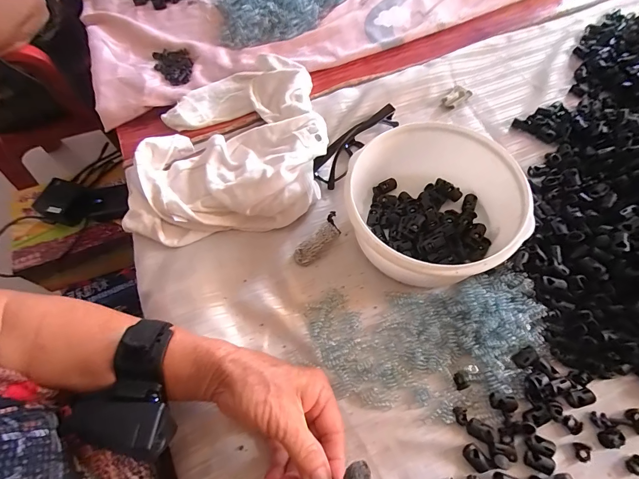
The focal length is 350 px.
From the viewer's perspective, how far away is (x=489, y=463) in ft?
0.912

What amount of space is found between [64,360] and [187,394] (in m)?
0.094

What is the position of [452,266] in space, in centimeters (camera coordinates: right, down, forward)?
(10.6, 2.2, 27.9)

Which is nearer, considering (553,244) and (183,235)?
(553,244)

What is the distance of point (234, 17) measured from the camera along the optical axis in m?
0.577

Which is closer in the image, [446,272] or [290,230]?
[446,272]

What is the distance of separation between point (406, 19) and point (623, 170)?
0.375m

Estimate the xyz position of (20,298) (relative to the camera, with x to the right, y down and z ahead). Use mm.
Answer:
(-235, 46, 273)

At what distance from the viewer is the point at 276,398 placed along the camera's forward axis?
250mm

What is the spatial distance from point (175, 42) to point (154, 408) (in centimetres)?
55.3

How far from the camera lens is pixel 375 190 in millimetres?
396

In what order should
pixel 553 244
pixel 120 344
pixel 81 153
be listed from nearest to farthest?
pixel 120 344, pixel 553 244, pixel 81 153

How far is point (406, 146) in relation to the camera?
0.371m

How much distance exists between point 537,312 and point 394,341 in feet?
0.422

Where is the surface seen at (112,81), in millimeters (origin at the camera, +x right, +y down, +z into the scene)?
(-303, -231, 509)

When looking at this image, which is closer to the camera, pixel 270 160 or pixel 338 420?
pixel 338 420

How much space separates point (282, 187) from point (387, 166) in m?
0.121

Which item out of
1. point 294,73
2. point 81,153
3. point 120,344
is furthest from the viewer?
point 81,153

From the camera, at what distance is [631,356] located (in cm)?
29.2

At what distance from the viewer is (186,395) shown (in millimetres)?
272

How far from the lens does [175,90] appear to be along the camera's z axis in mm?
500

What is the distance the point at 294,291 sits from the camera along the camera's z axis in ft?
1.163

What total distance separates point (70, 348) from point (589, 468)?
414mm
